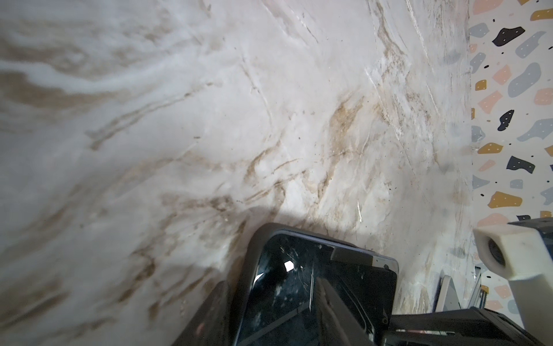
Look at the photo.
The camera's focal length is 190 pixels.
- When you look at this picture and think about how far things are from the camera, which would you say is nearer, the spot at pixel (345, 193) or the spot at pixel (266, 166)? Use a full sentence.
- Of the spot at pixel (345, 193) and the spot at pixel (266, 166), the lower depth value goes to the spot at pixel (266, 166).
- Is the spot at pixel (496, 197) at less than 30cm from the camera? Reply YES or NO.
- NO
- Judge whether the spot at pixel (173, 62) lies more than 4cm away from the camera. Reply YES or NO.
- YES
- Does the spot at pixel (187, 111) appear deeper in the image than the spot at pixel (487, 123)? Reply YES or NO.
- NO
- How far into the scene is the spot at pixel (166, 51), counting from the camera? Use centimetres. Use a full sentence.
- The spot at pixel (166, 51) appears at a camera distance of 8.2cm.
